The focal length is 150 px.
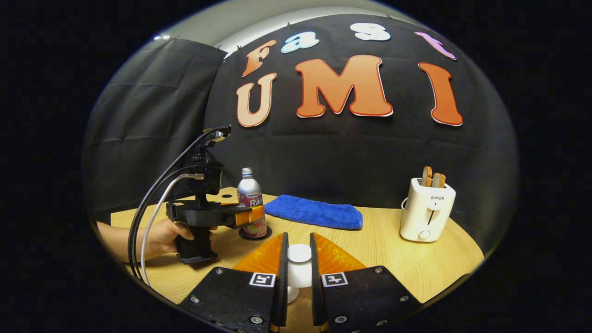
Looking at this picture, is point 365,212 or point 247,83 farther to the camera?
point 247,83

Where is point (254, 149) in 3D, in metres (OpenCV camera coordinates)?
(-0.196, -0.109, 0.649)

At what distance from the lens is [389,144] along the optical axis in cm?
40.0

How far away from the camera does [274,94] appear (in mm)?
547

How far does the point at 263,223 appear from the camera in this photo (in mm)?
330

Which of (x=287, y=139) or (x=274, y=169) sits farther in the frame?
(x=274, y=169)

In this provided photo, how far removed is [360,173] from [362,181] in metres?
0.033

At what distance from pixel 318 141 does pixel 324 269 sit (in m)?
0.476

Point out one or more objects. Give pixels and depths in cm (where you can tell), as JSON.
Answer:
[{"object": "folded blue cloth", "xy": [314, 212], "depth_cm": 46.6}, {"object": "bottle", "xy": [249, 193], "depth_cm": 29.6}, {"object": "teacup lid", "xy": [299, 254], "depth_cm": 10.6}, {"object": "white toaster", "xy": [428, 215]}, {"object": "wooden table", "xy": [370, 240], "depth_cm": 30.1}, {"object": "coaster", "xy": [266, 236], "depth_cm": 34.3}]

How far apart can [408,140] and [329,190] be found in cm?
35.1

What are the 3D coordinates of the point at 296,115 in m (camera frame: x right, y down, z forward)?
(-0.003, -0.233, 0.525)

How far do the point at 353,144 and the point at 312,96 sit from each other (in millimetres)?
245

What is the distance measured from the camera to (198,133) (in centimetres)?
78.8

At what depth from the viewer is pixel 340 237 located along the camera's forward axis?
13.16 inches

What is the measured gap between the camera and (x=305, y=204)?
0.528 m

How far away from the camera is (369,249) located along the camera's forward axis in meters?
0.262

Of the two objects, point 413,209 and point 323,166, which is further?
point 323,166

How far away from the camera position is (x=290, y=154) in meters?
0.576
